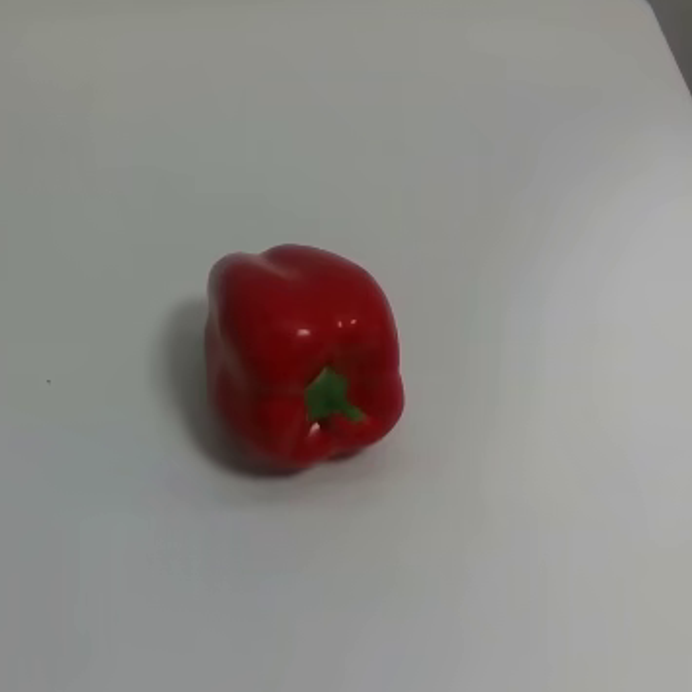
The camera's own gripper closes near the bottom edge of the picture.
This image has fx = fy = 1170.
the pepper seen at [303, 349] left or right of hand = right
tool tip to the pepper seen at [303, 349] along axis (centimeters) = 29.6
